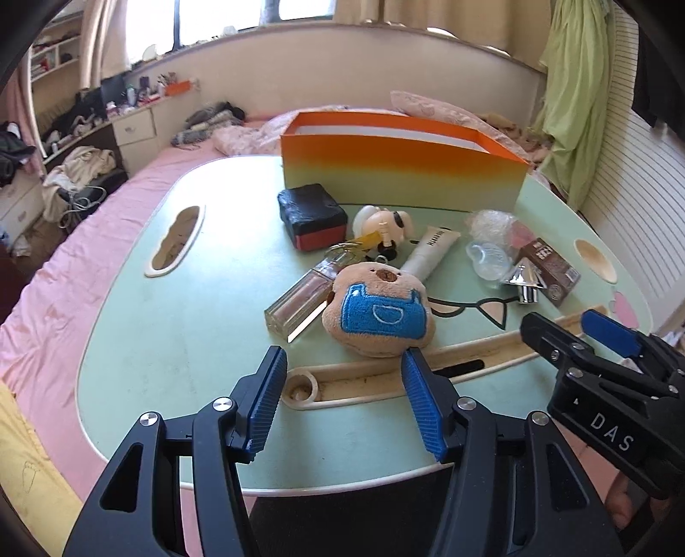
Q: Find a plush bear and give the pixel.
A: 379,315
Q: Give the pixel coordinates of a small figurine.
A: 383,225
